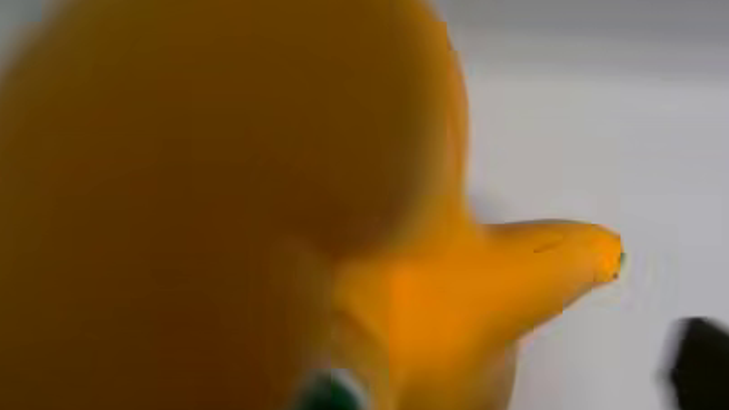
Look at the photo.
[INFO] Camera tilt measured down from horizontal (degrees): 68
